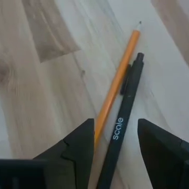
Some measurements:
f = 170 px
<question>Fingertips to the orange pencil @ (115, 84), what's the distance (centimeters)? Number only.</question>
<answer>5.3</answer>
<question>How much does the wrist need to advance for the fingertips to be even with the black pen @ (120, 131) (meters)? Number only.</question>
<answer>0.023</answer>
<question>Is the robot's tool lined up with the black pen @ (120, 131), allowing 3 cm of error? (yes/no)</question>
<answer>yes</answer>
